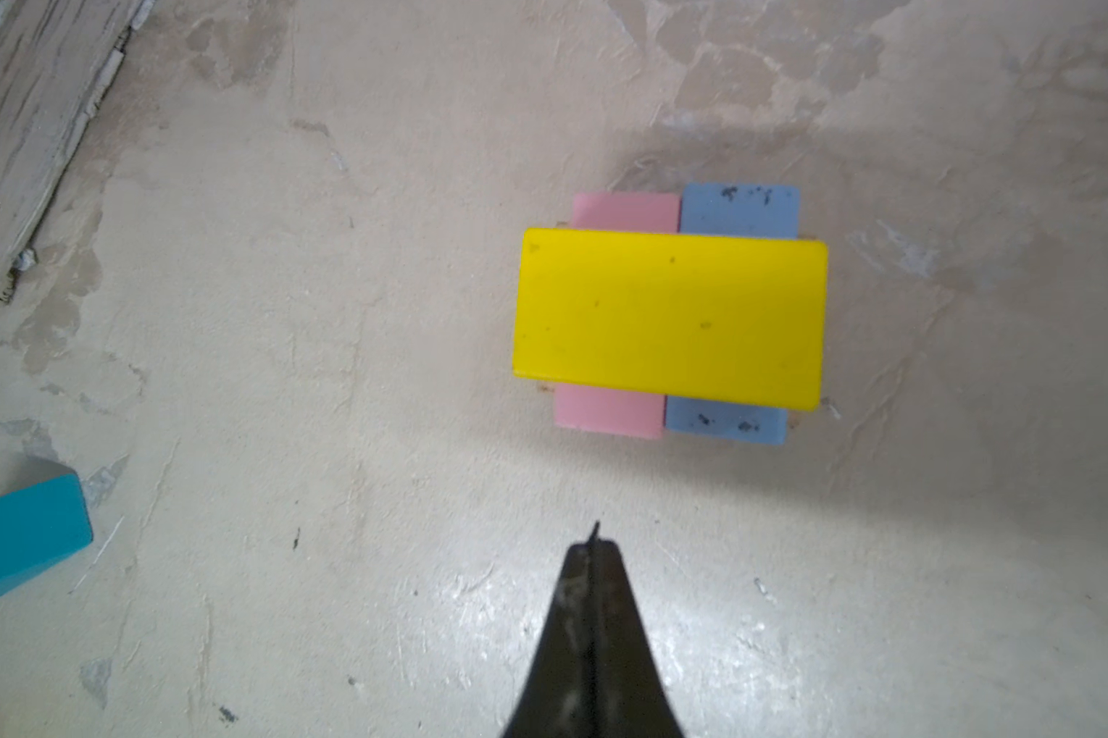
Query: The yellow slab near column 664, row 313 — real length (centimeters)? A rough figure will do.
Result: approximately 6 cm
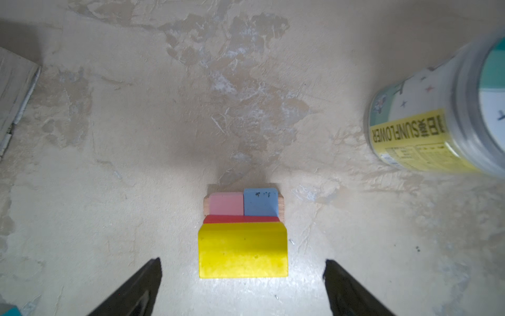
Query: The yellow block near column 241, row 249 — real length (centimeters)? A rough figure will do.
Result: approximately 6 cm
